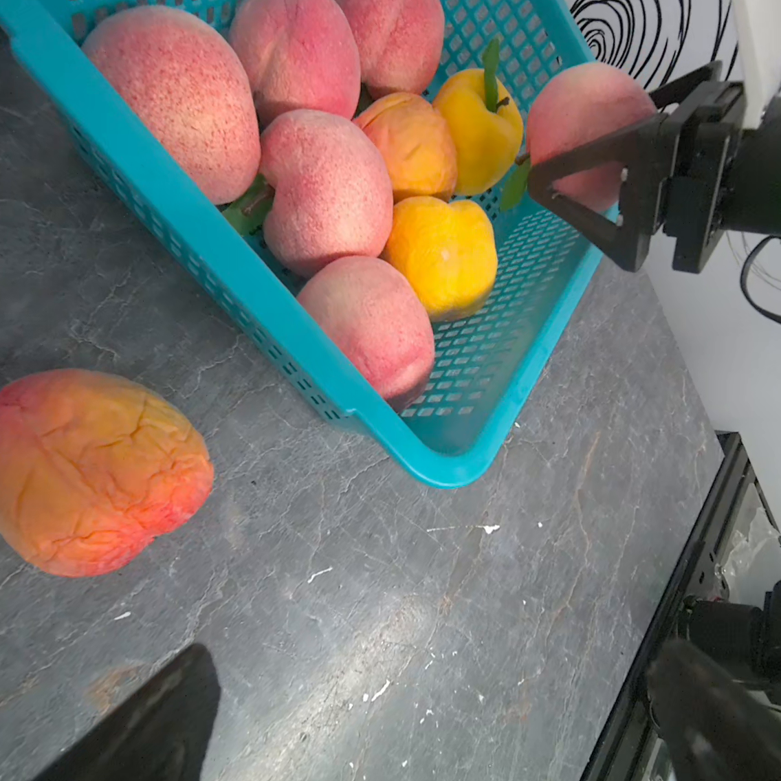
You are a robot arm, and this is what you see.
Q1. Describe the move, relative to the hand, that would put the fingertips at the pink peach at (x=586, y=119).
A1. You'd move 0.081 metres to the right, 0.102 metres up and 0.219 metres forward.

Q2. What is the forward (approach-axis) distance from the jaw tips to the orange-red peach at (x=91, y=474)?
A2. 0.064 metres or so.

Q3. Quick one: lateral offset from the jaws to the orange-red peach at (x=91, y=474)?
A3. From here, 0.113 metres to the left.

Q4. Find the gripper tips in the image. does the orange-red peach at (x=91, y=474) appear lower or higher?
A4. In the image, the orange-red peach at (x=91, y=474) appears higher than the gripper tips.

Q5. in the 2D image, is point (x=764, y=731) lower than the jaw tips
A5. Yes.

